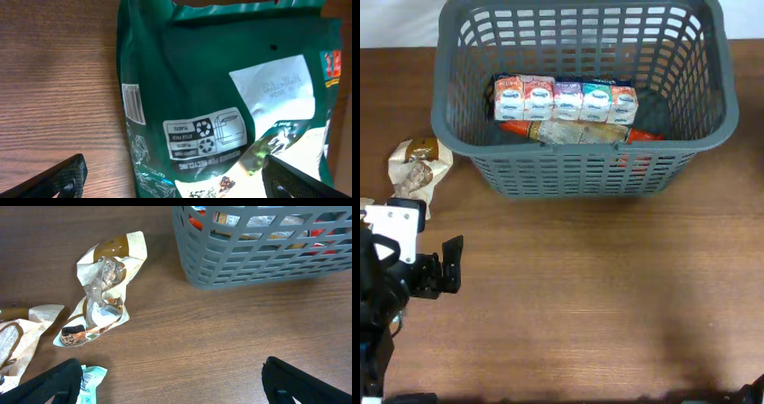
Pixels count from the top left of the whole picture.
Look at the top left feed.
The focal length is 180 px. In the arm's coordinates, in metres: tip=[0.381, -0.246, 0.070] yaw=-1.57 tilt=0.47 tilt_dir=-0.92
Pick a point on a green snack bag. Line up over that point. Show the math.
Green snack bag: pixel (220, 110)
Spot straight below the gripper: (173, 164)
Error right in the image ~ 0.025 m
Error up in the image ~ 0.028 m
Image right, in the arm's axes = (cos(yaw), sin(yaw)) = (cos(-1.57), sin(-1.57)) = (0.001, -1.000)
Image up, in the arm's axes = (-sin(yaw), cos(yaw)) = (1.000, 0.001)
Move = error right * image right + error up * image up = 0.025 * (0.001, -1.000) + 0.028 * (1.000, 0.001) = (0.028, -0.025) m
Target = tip + move = (0.381, -0.246) + (0.028, -0.025) = (0.409, -0.271) m
Distance to move = sqrt(0.028**2 + (-0.025)**2) = 0.038 m
Lined up before moving (within 0.02 m)? 0.038 >= 0.02, so no
